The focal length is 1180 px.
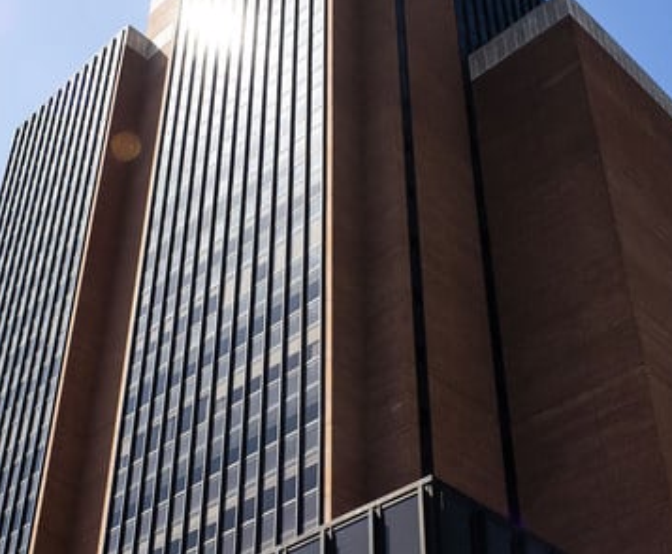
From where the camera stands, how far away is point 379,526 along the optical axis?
32.5 metres

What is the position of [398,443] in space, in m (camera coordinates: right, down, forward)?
(3.83, 10.36, 72.10)

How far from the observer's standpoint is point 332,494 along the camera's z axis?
2712 inches

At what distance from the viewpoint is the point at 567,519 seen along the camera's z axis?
75.7 m

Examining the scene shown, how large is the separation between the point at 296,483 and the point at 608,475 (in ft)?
66.9

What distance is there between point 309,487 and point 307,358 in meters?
9.88

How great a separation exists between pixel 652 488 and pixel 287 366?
24752 mm

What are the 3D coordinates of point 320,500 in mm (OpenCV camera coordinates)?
(-890, 13322, 69247)

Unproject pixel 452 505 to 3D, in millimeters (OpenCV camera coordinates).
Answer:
(3230, 6370, 32292)

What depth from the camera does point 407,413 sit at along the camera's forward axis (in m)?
73.5

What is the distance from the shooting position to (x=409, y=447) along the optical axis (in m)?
71.5

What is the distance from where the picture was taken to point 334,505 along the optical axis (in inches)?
2687

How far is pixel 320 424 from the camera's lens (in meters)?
73.0

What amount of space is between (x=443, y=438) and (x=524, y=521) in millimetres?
9120

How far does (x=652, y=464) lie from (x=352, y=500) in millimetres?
19349

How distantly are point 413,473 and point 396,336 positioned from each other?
36.8 ft

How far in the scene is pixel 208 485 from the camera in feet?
258

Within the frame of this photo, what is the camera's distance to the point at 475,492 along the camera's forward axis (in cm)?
7379
